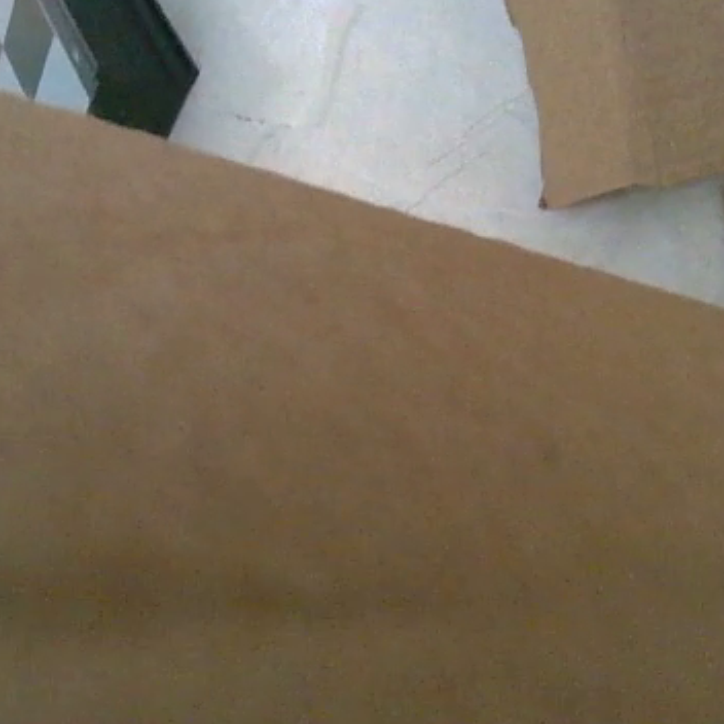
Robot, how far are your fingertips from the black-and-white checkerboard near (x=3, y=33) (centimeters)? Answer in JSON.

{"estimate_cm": 34.3}

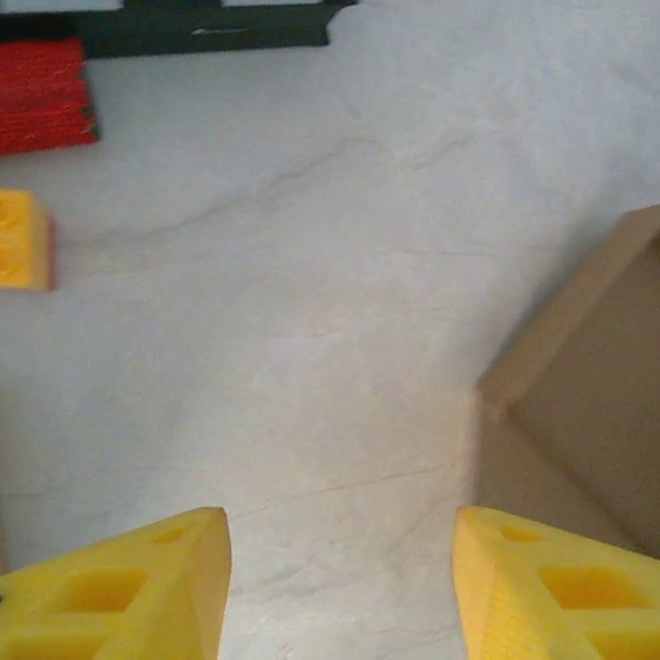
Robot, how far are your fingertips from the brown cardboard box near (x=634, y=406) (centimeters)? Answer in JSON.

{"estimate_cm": 30.3}

